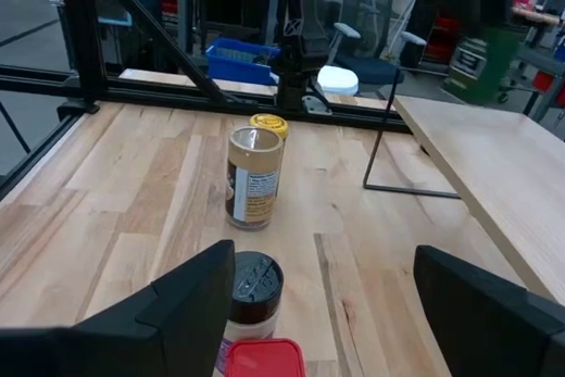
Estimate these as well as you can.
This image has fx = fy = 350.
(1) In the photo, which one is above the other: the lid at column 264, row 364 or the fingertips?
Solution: The fingertips
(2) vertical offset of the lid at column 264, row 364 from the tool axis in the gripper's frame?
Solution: Down 11.3 centimetres
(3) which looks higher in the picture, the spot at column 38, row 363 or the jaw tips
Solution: The jaw tips
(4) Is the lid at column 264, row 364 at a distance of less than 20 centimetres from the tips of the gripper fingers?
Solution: Yep
